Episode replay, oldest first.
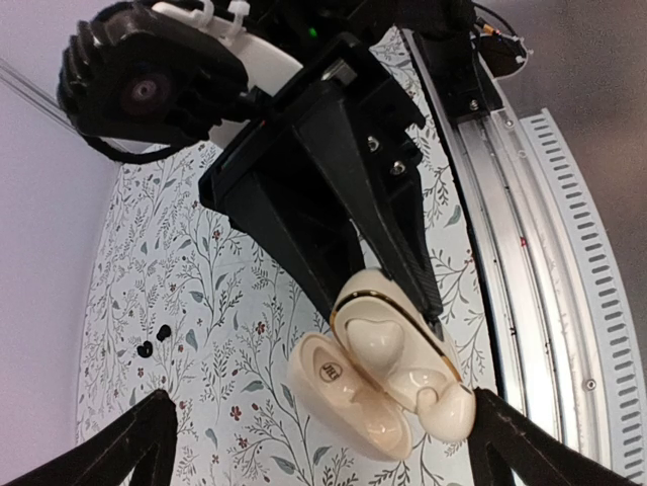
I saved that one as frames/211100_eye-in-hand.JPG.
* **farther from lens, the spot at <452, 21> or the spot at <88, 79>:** spot at <452, 21>
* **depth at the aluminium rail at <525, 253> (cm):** 27.9
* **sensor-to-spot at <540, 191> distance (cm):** 28.9
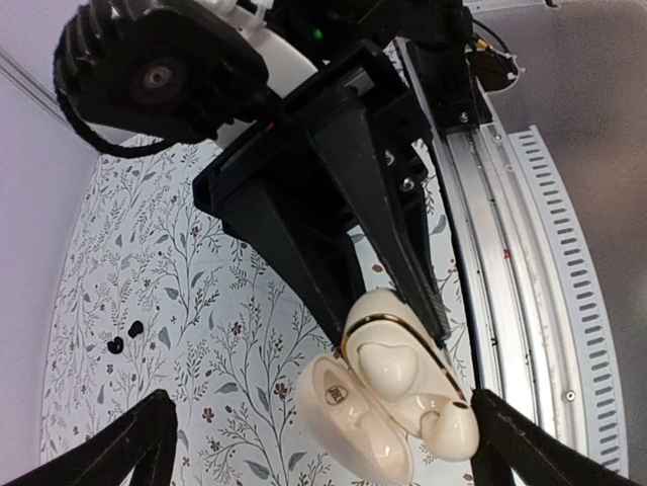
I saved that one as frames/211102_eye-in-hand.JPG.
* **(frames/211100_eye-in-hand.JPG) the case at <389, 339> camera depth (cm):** 8.9
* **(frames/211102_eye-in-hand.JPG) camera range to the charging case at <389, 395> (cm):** 8.7
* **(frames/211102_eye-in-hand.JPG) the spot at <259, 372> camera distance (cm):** 33.6
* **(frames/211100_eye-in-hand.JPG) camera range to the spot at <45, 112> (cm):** 59.3
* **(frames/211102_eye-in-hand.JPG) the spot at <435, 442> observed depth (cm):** 8.3
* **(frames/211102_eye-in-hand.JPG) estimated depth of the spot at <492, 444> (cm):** 7.6
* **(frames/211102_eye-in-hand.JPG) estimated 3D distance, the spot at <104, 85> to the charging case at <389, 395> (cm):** 10.6
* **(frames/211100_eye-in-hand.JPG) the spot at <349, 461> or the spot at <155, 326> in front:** spot at <349, 461>
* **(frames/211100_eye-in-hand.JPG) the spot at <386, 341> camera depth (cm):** 8.9
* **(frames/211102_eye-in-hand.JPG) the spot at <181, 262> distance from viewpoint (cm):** 44.2
